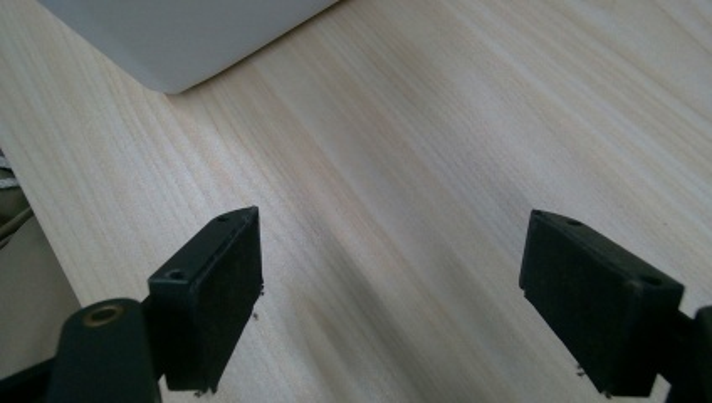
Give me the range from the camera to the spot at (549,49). 149 millimeters.
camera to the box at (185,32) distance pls 127 millimeters.
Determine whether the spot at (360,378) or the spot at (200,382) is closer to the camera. The spot at (200,382).
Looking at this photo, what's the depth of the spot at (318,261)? 135 millimeters.
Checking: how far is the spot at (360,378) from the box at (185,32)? 134 millimeters.
